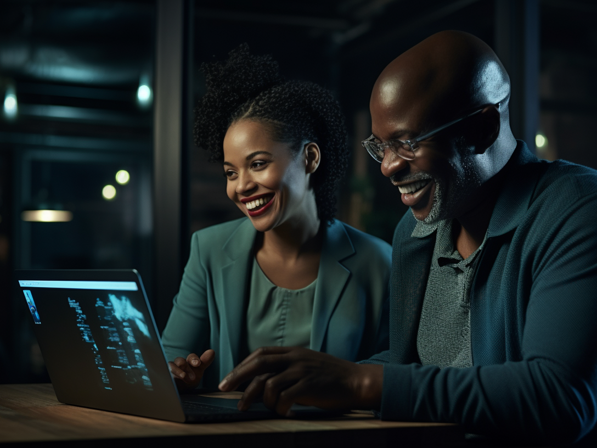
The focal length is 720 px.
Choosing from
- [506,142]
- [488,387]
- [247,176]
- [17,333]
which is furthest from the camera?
[17,333]

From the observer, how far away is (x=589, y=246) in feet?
3.84

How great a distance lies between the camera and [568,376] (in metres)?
1.09

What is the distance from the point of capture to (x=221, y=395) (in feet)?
5.00

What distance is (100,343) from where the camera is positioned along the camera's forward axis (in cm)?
124

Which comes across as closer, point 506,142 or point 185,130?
point 506,142

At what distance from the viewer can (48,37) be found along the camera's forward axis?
6775mm

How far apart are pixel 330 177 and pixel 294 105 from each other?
0.24 meters

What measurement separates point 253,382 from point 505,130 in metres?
0.72

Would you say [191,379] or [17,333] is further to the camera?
[17,333]

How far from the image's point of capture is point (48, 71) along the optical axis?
770 cm

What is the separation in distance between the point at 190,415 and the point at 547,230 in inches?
27.1

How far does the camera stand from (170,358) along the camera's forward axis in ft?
6.05

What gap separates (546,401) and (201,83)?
6.44 meters

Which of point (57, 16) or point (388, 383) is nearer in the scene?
point (388, 383)

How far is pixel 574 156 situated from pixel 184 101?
7049 millimetres

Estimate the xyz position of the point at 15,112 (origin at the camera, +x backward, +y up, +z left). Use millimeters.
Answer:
(-8170, 1241, 3152)

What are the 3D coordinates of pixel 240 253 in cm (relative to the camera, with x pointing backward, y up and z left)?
(-200, -8, 16)

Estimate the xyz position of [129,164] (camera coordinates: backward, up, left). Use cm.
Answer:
(-1015, 83, 236)

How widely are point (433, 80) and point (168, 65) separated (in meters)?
0.95

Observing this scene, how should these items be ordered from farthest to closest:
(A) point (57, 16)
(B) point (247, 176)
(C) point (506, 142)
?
1. (A) point (57, 16)
2. (B) point (247, 176)
3. (C) point (506, 142)

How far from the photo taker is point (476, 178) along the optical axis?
1.41 metres

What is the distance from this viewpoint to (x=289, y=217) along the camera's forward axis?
1.95 metres
